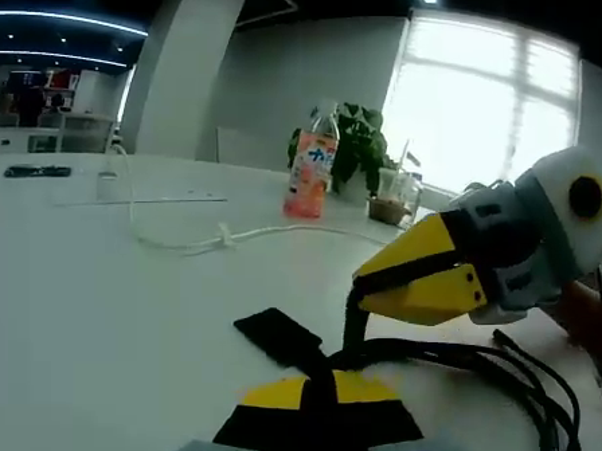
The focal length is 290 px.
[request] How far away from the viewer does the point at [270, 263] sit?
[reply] 25.9 centimeters.
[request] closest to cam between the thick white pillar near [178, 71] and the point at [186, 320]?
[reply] The point at [186, 320].
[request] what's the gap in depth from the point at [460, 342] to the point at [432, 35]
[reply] 182.6 centimeters.
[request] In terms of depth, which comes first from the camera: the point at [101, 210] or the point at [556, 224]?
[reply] The point at [556, 224].
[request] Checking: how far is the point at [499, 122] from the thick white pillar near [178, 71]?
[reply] 281.8 centimeters.
